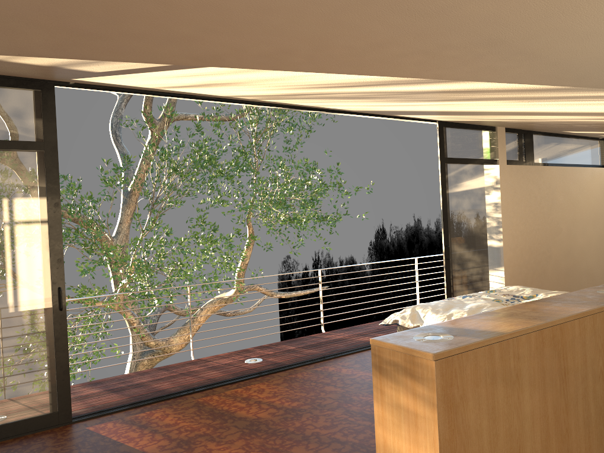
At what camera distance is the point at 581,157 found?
790cm

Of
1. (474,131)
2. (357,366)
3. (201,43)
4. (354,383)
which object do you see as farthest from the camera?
(474,131)

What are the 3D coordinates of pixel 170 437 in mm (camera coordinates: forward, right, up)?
(3572, -871, -1399)

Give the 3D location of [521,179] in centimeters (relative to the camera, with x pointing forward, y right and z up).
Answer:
(690, 297, 64)

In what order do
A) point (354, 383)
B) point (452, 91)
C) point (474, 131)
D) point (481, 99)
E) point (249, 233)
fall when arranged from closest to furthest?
point (452, 91) < point (481, 99) < point (354, 383) < point (474, 131) < point (249, 233)

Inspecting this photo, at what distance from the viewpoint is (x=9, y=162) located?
3767 millimetres

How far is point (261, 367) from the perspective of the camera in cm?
505

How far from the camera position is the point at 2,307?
374 centimetres

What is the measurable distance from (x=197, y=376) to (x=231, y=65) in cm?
313

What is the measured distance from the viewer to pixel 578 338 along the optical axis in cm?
205

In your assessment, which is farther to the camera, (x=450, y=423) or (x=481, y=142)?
(x=481, y=142)

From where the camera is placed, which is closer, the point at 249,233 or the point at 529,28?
the point at 529,28

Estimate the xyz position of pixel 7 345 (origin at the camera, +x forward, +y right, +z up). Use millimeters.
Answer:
(3753, -2013, -813)

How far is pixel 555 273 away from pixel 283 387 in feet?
15.8

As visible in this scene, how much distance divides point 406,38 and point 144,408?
3376 millimetres

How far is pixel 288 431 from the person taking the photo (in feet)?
11.5

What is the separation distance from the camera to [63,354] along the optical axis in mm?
3932

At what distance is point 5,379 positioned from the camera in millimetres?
3748

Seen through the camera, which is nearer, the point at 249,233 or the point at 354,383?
the point at 354,383

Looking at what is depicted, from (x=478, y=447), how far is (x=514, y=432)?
20 cm

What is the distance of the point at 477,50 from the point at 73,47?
1.94 metres

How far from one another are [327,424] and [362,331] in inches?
109

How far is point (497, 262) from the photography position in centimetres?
664
